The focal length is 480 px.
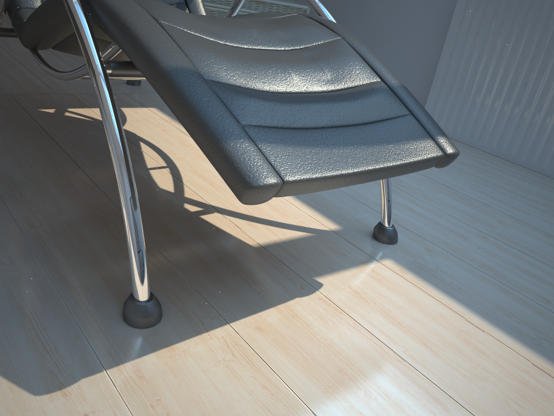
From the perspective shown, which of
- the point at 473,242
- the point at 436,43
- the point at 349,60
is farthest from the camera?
the point at 436,43

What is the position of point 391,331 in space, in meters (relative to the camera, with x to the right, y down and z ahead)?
(0.24, 0.26, 1.02)

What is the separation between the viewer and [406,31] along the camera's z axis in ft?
9.43

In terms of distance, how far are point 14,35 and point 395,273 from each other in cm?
153

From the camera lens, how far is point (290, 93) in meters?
1.03

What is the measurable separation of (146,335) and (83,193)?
0.62 m

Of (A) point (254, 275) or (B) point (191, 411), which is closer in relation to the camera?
(B) point (191, 411)

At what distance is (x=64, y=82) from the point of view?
2336 mm

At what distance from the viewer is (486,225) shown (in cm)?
163

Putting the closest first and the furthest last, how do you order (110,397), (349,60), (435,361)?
(110,397) < (435,361) < (349,60)

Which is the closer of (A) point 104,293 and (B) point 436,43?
(A) point 104,293

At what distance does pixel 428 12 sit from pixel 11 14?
218 centimetres

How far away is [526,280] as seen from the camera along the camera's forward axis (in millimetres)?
1329

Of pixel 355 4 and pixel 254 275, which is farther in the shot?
pixel 355 4

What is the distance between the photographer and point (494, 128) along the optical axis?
2.44m

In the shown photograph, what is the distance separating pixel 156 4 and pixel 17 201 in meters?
0.64

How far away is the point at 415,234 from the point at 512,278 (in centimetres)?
29

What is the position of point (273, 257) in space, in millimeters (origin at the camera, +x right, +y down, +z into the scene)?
(-9, 125, 1214)

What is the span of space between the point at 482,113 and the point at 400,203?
1.12 metres

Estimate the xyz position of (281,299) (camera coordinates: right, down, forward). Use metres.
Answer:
(0.01, 0.20, 1.06)

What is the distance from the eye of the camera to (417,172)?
2012 millimetres

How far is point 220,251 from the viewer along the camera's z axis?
1.20 meters

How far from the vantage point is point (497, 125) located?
2.42 m
